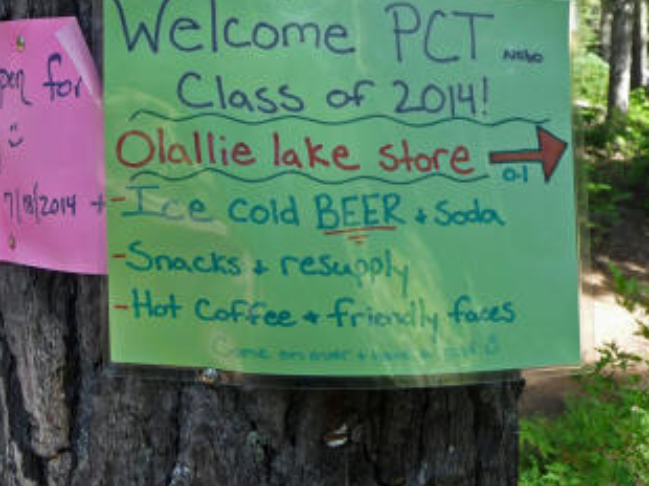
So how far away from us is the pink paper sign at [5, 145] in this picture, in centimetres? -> about 65.7 centimetres
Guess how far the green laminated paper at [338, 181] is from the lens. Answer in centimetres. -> about 62.7 centimetres
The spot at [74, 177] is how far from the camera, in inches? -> about 25.2 inches
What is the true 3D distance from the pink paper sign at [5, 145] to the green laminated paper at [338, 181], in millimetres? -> about 207 millimetres
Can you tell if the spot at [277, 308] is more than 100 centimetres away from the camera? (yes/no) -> no
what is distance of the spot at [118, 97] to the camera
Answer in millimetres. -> about 631 millimetres
